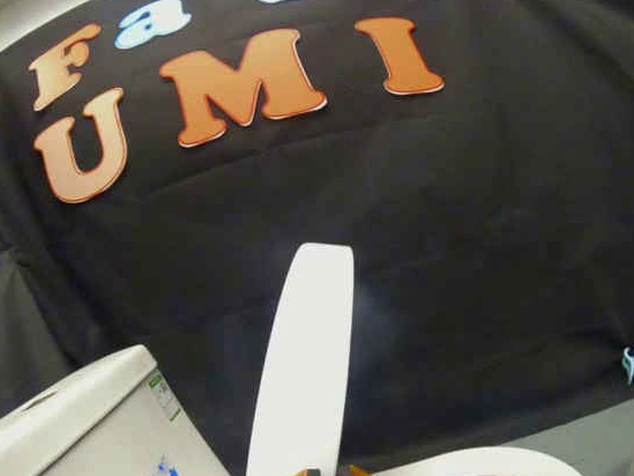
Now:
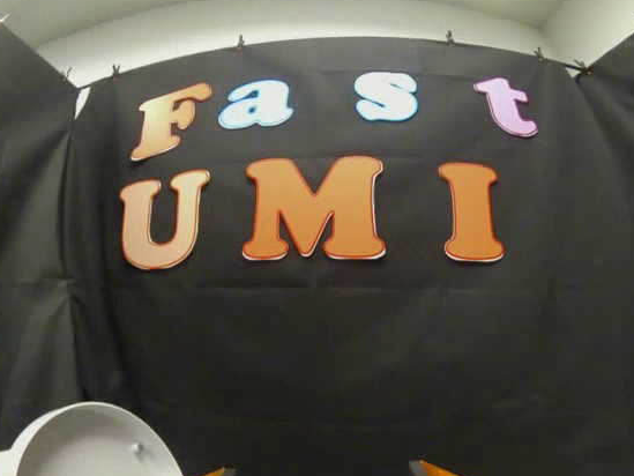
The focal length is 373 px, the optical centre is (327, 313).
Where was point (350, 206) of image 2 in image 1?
[277, 70]
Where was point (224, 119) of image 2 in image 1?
[121, 43]
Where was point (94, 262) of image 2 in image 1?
[29, 222]
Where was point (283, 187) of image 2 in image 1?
[203, 74]
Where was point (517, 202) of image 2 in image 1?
[441, 43]
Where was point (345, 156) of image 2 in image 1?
[258, 33]
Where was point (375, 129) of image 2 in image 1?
[281, 8]
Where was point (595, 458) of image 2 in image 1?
[602, 271]
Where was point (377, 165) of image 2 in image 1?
[292, 33]
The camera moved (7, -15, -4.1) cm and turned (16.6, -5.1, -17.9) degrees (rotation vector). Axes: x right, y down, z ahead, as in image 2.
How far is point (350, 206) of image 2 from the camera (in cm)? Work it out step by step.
In image 1: (277, 70)
Lens distortion: too large to triangulate
Estimated depth: about 105.7 cm
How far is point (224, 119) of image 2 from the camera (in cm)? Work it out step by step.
In image 1: (121, 43)
Lens distortion: too large to triangulate
Estimated depth: about 114.2 cm
